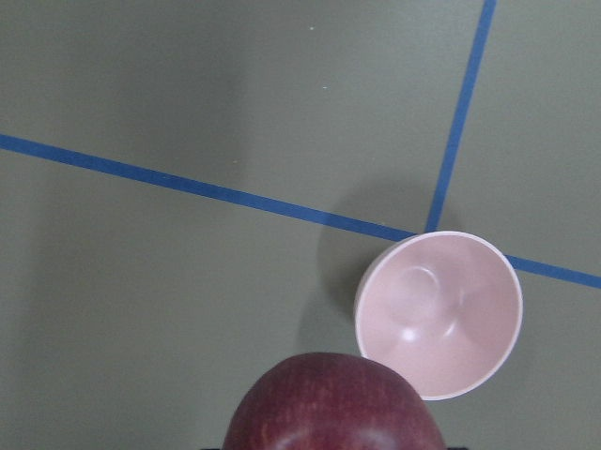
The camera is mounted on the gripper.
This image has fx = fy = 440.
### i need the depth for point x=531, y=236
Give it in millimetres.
~367 millimetres.

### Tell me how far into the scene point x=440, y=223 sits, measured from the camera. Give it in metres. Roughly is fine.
~0.36 metres.

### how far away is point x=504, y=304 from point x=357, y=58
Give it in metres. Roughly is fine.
~0.21 metres.

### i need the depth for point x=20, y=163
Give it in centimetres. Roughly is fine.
~31 centimetres.

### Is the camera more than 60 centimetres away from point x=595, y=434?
No.

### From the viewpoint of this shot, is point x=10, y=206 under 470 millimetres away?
Yes.

